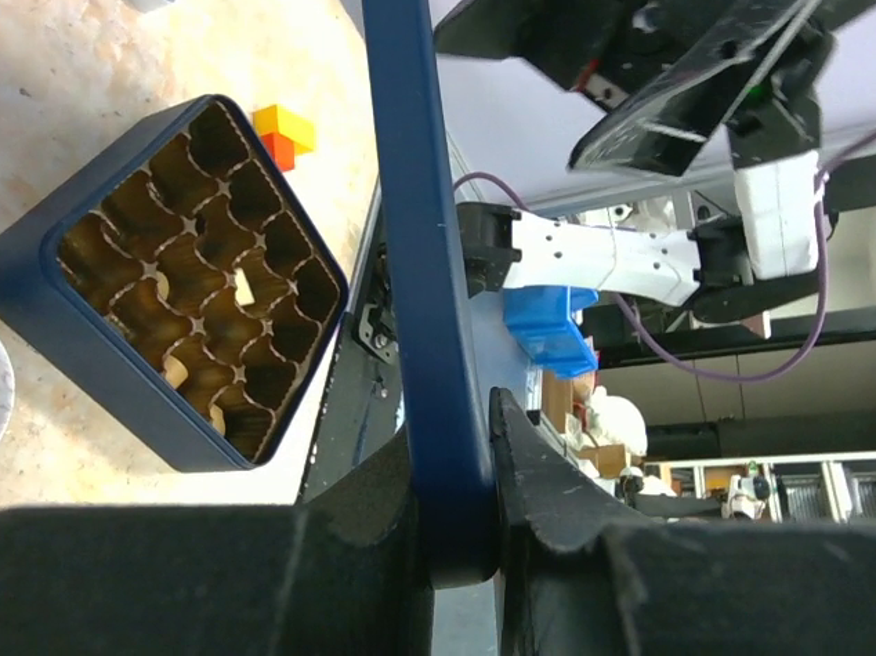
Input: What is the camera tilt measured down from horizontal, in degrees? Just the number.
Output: 26
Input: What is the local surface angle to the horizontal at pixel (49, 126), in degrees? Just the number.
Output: 0
